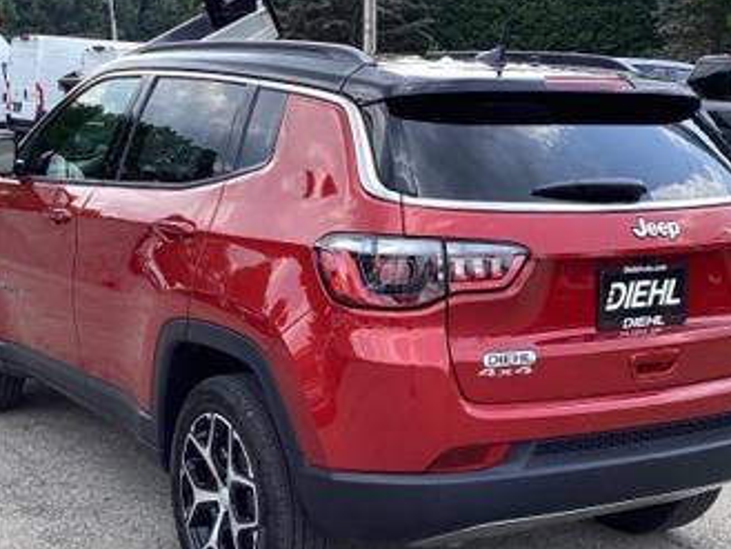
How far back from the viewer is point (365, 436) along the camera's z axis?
3.07 meters

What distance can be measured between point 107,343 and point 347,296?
1510mm

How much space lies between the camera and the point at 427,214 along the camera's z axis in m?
3.06

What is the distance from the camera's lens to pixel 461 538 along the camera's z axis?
3165 mm

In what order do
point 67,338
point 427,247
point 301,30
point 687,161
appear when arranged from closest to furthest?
point 427,247
point 687,161
point 67,338
point 301,30

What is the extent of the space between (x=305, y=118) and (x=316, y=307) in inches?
24.6

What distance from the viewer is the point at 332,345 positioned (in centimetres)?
309

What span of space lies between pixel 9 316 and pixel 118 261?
1.26 m

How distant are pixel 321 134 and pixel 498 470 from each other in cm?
107

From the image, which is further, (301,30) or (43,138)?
(301,30)

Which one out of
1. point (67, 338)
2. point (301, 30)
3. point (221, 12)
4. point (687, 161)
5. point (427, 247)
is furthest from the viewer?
point (301, 30)

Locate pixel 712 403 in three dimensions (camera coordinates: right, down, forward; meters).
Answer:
(1.02, 0.38, 3.46)

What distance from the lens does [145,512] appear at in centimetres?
456

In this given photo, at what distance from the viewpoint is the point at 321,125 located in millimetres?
3381

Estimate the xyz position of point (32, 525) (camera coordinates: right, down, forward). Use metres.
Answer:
(-1.26, 0.95, 4.41)

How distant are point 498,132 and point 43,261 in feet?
7.36

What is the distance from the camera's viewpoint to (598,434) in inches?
127

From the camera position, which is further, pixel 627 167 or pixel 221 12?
pixel 221 12

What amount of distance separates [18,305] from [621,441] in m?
2.84

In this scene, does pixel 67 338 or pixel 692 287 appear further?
pixel 67 338

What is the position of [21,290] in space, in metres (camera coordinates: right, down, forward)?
(-1.47, 0.07, 5.02)

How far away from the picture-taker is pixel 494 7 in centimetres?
5389

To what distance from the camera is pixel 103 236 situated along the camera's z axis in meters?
4.27
